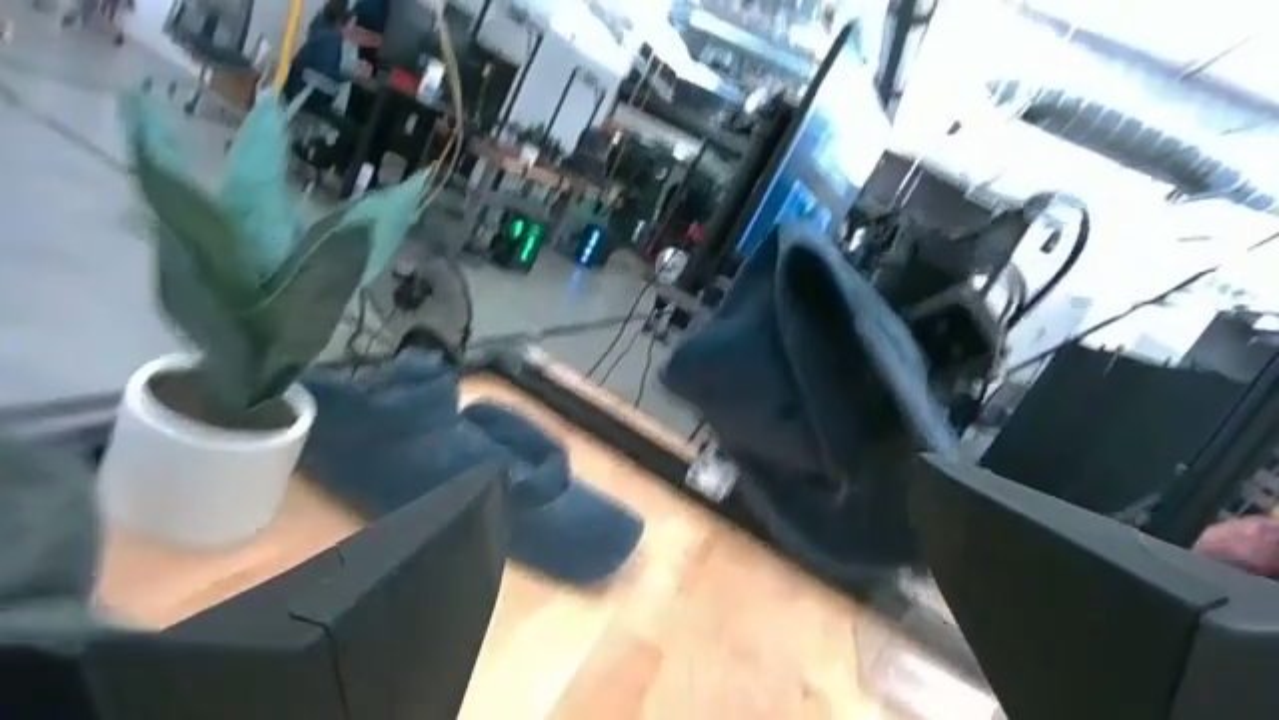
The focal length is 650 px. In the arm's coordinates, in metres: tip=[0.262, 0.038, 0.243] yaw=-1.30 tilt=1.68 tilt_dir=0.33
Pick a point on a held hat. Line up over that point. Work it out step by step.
Held hat: pixel (840, 381)
Where the gripper would land: below the image
Offset right in the image: about 0.084 m
Offset up in the image: about 0.186 m
Image right, in the arm's axes = (cos(yaw), sin(yaw)) = (cos(-1.30), sin(-1.30)) = (0.267, -0.964)
Image up, in the arm's axes = (-sin(yaw), cos(yaw)) = (0.964, 0.267)
Move = offset right * image right + offset up * image up = 0.084 * (0.267, -0.964) + 0.186 * (0.964, 0.267) = (0.202, -0.031) m
Goal = tip + move = (0.262, 0.038) + (0.202, -0.031) = (0.464, 0.007) m
Length of the move = sqrt(0.202^2 + (-0.031)^2) = 0.204 m
Lined up before moving (within 0.02 m)? 0.204 >= 0.02, so no
